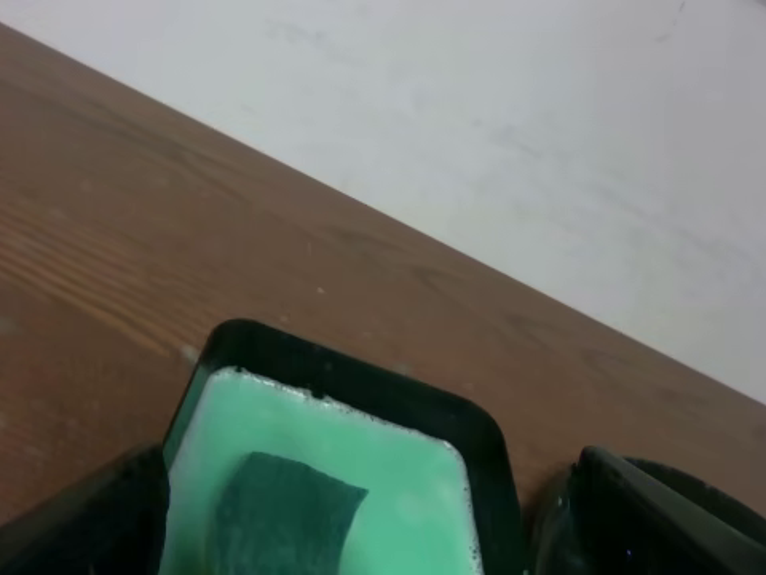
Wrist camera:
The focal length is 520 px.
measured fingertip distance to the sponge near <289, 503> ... 16.0 cm.
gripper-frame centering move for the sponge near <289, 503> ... Left by 3.6 cm and down by 12.1 cm.
